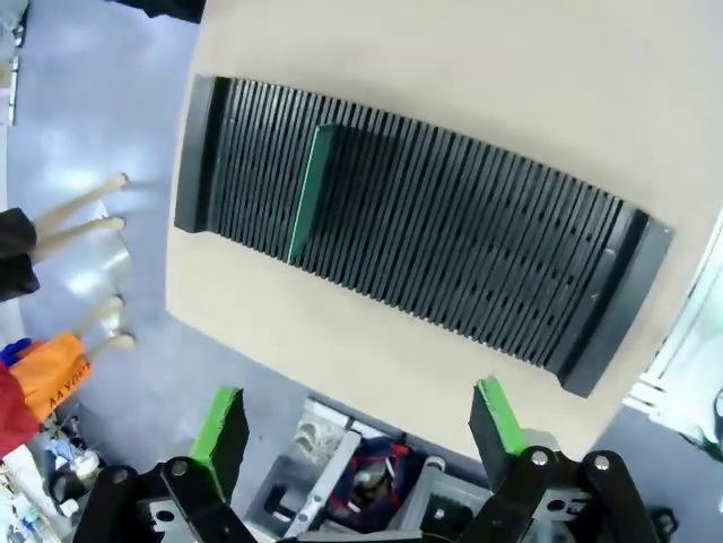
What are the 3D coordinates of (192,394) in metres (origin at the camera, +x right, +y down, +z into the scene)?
(-0.913, 0.631, 2.037)

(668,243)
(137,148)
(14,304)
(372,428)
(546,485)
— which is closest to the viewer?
(546,485)

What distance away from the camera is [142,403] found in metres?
2.289

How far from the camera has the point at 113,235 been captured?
187.5 cm

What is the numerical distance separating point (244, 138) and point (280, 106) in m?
0.056

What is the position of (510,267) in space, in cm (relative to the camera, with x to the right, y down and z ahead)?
(13.5, -0.9, 35.6)

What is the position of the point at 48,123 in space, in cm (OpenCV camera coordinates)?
(-192.9, -94.7, 187.0)

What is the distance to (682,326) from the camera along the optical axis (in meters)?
0.455

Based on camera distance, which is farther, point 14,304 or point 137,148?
point 14,304

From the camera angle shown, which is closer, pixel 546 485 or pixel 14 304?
pixel 546 485

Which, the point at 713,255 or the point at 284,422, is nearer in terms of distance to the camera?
the point at 713,255

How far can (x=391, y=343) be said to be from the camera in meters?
0.438

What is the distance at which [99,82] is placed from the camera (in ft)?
5.321

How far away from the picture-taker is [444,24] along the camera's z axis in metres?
0.322

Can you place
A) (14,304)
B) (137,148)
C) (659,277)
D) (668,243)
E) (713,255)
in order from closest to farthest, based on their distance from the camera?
1. (668,243)
2. (659,277)
3. (713,255)
4. (137,148)
5. (14,304)

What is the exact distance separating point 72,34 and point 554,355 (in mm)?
2635

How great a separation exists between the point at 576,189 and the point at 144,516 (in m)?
0.358

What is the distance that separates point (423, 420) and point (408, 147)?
1.009 feet

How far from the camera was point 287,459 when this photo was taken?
1.715 meters

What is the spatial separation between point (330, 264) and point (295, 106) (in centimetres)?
16.3

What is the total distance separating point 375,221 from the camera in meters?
0.388

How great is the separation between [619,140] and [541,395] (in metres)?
0.269

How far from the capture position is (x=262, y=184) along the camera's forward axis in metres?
0.416
